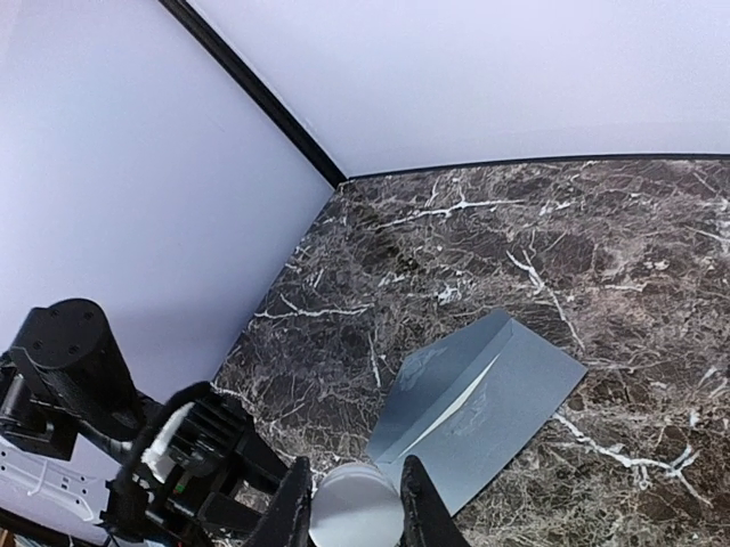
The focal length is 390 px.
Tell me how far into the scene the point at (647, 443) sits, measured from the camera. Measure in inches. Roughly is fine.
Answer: ~10 inches
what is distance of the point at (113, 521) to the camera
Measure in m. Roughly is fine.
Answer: ~0.38 meters
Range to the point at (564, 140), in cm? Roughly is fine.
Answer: ~49 centimeters
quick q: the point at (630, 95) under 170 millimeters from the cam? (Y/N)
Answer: N
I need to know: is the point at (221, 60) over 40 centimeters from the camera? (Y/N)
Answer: Y
